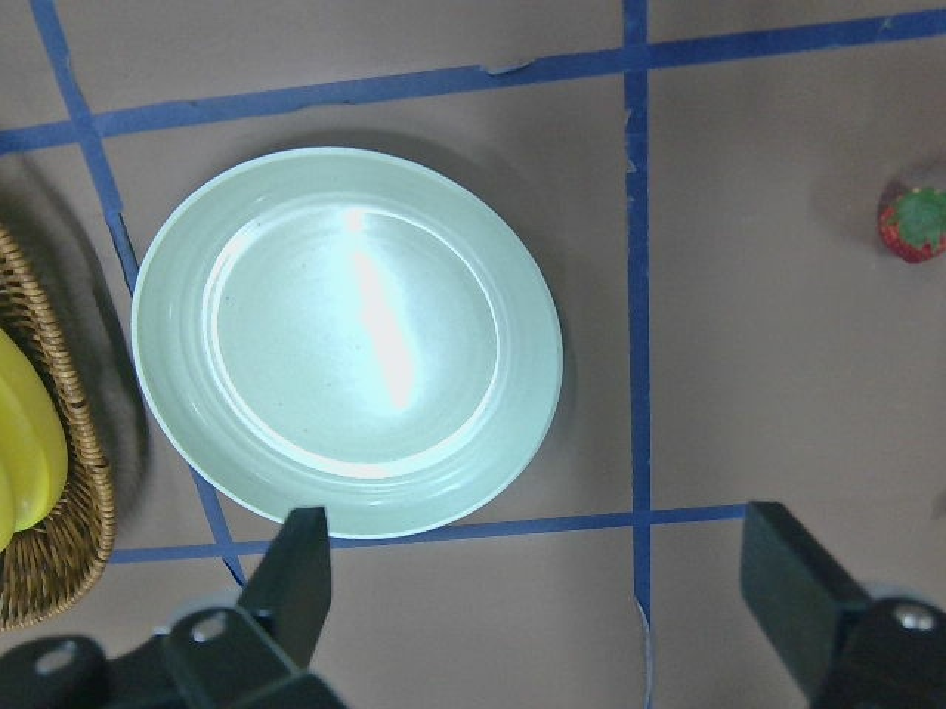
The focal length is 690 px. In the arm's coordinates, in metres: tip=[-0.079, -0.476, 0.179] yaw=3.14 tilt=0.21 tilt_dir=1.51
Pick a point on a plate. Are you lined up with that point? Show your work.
Plate: at (346, 336)
Where the gripper would land: (521, 291)
Error right in the picture: about -0.084 m
Error up in the picture: about -0.025 m
Picture right, in the arm's axes = (cos(yaw), sin(yaw)) = (cos(3.14), sin(3.14)) = (-1.000, 0.002)
Picture up, in the arm's axes = (-sin(yaw), cos(yaw)) = (-0.002, -1.000)
Move = error right * picture right + error up * picture up = -0.084 * (-1.000, 0.002) + (-0.025) * (-0.002, -1.000) = (0.084, 0.025) m
Target = tip + move = (-0.079, -0.476) + (0.084, 0.025) = (0.005, -0.451) m
Length of the move = sqrt(0.084^2 + 0.025^2) = 0.088 m
Lined up (within 0.02 m)? 0.088 >= 0.02, so no
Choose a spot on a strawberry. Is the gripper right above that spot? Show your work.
Strawberry: at (914, 217)
Where the gripper would land: (521, 291)
Error right in the picture: about 0.162 m
Error up in the picture: about 0.032 m
Picture right, in the arm's axes = (cos(yaw), sin(yaw)) = (cos(3.14), sin(3.14)) = (-1.000, 0.002)
Picture up, in the arm's axes = (-sin(yaw), cos(yaw)) = (-0.002, -1.000)
Move = error right * picture right + error up * picture up = 0.162 * (-1.000, 0.002) + 0.032 * (-0.002, -1.000) = (-0.162, -0.032) m
Target = tip + move = (-0.079, -0.476) + (-0.162, -0.032) = (-0.241, -0.508) m
Length of the move = sqrt((-0.162)^2 + (-0.032)^2) = 0.165 m
Lined up (within 0.02 m)? 0.165 >= 0.02, so no
